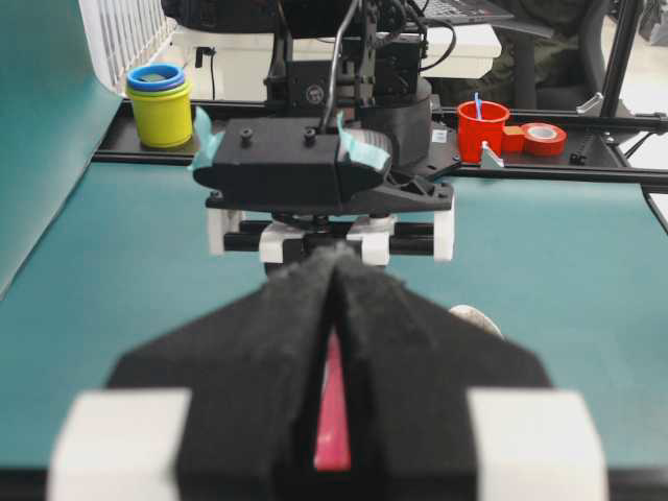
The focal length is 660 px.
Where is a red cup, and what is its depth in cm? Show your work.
Pixel: (483, 127)
Opposite edges: (458, 132), (502, 132)
Size in pixels = 502 - 458 = 44 px
Real size: about 5.2 cm
Depth = focal length * real size / size in pixels = 660 * 5.2 / 44 = 78.0 cm
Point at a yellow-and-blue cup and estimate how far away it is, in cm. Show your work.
Pixel: (159, 103)
Opposite edges: (133, 110), (190, 101)
Size in pixels = sqrt((190 - 133)^2 + (110 - 101)^2) = 58 px
Real size: about 7.2 cm
Depth = focal length * real size / size in pixels = 660 * 7.2 / 58 = 81.9 cm
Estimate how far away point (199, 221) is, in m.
0.69
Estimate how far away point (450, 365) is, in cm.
6.5
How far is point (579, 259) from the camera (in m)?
0.63
